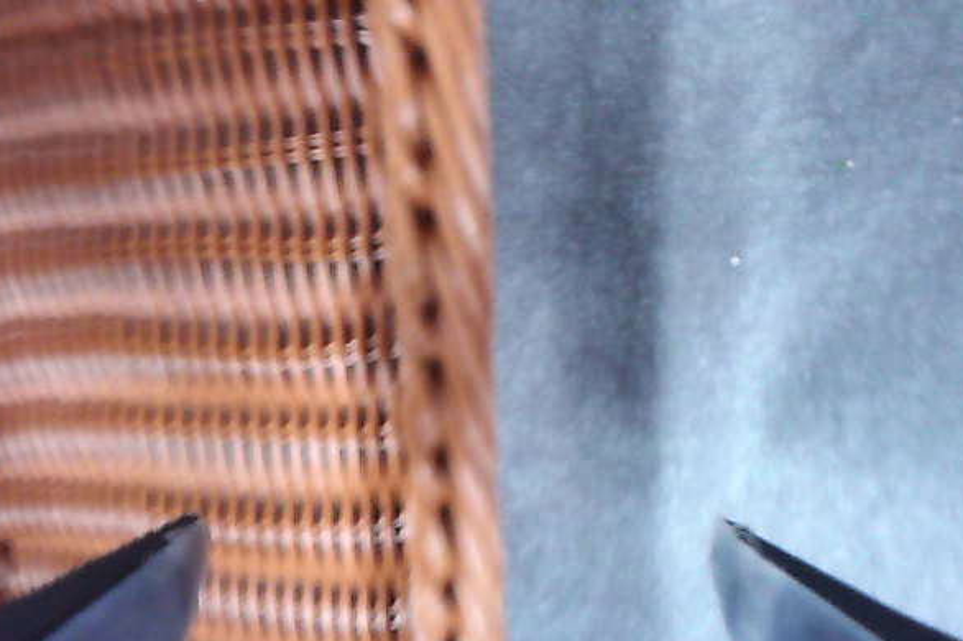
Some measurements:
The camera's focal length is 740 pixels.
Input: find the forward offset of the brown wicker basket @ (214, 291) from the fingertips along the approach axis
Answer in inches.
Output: Around 2.2 in forward.
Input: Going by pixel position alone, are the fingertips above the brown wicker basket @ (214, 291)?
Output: No.
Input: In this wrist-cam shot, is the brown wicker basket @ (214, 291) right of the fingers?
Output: no
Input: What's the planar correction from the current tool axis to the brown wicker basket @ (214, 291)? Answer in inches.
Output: It's 2.4 in left and 1.2 in up.
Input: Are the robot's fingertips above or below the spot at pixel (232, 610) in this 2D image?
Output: In the 2D image, the robot's fingertips are above the spot at pixel (232, 610).
